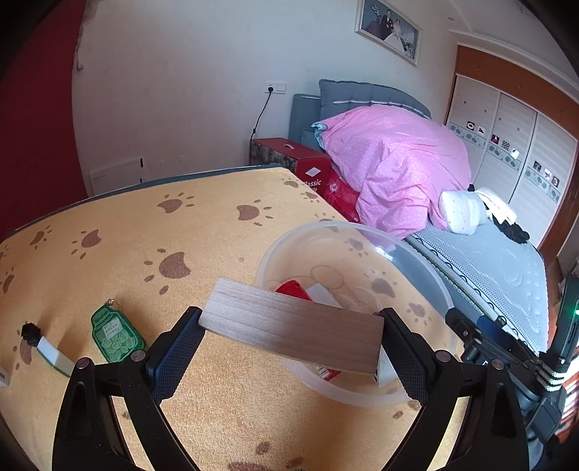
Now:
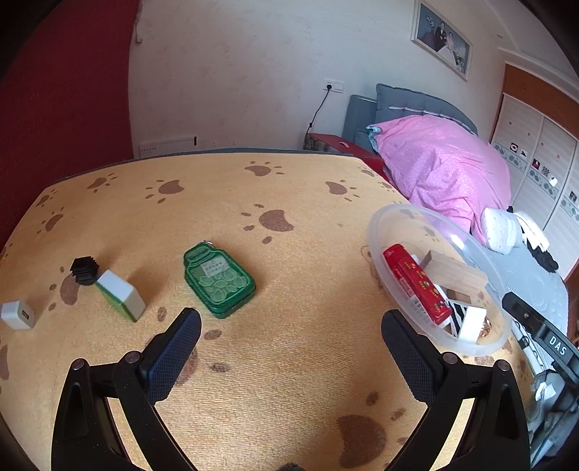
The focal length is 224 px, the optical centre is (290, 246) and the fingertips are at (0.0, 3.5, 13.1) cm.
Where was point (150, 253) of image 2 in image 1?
[74, 313]
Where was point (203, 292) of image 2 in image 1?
[104, 353]
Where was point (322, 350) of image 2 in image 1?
[208, 403]
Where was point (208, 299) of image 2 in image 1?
[108, 360]
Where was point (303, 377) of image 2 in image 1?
[192, 426]
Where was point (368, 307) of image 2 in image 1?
[260, 354]
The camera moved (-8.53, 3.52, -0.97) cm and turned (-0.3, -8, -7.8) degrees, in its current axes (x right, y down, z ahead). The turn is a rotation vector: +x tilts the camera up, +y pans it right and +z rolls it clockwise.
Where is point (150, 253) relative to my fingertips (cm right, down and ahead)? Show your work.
Match in image 1: (74, 313)
Lens distortion: too large to triangulate
Estimated depth: about 19.4 cm
Right of the camera: about -14.1 cm
Down from the camera: about 0.8 cm
Offset = (right, down, depth) - fingertips = (-14.1, 0.8, 19.4) - (0.0, 3.5, 13.1) = (-14.1, -2.7, 6.3) cm
If I closed now, would that point be between the fingertips? no
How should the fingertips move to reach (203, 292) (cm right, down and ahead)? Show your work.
Match in image 1: (104, 353)
Lens distortion: too large to triangulate
Estimated depth: about 15.5 cm
Right of the camera: about -6.5 cm
Down from the camera: about 3.4 cm
Offset = (right, down, depth) - fingertips = (-6.5, 3.4, 15.5) - (0.0, 3.5, 13.1) = (-6.5, -0.1, 2.4) cm
If I closed now, would that point be between the fingertips? no
